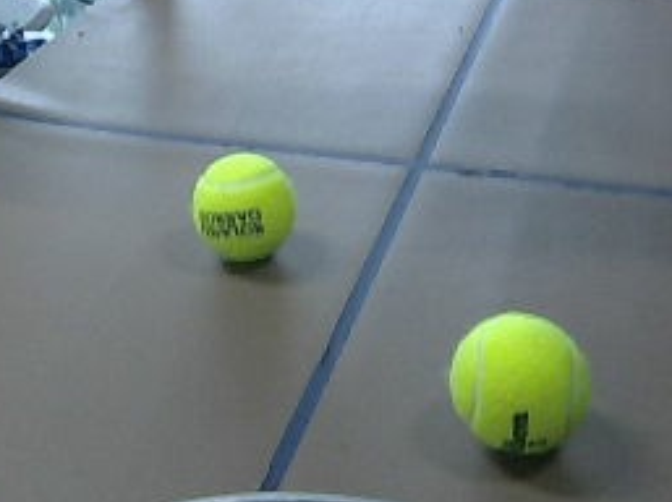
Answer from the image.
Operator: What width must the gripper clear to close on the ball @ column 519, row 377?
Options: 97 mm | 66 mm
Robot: 66 mm
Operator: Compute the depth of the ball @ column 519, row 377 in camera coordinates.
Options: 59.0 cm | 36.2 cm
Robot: 59.0 cm
